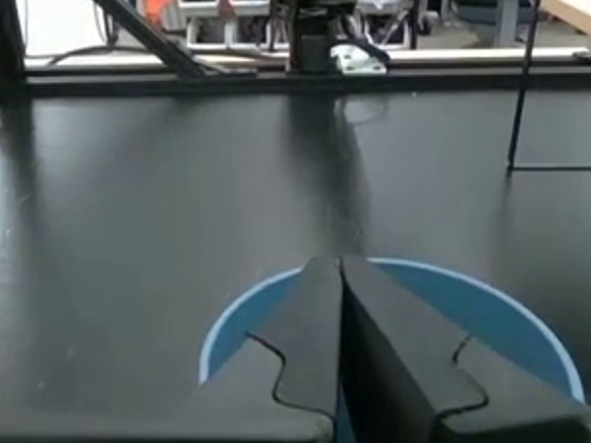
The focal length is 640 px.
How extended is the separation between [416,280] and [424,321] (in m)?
0.11

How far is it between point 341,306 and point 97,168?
505 mm

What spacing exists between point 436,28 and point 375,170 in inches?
104.01

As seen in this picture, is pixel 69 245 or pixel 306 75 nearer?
pixel 69 245

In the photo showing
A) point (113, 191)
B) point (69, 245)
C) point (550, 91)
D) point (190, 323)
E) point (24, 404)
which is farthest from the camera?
point (550, 91)

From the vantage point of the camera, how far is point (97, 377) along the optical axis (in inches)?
12.85

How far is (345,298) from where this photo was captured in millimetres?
90

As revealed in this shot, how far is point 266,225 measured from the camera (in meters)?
0.46

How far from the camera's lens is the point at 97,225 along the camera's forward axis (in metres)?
0.46

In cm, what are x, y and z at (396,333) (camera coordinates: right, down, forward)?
(1.2, 1.3, 7.6)

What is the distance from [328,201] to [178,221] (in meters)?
0.11

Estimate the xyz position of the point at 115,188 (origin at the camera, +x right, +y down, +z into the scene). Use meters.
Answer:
(-0.148, -0.028, 0.517)

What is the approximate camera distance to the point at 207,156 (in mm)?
573

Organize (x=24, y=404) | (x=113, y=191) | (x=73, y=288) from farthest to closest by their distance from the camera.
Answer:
(x=113, y=191), (x=73, y=288), (x=24, y=404)

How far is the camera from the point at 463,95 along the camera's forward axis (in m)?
0.72

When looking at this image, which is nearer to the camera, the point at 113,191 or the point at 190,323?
the point at 190,323

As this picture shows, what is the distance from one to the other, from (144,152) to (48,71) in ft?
0.89

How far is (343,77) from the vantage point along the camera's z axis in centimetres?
73.0

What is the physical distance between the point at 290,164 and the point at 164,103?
0.756 ft

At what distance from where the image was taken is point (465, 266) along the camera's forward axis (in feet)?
1.36

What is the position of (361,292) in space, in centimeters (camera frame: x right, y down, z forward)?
(0.9, 1.0, 8.9)

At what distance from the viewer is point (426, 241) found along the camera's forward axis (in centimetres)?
44.1

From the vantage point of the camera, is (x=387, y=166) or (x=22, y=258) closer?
(x=22, y=258)
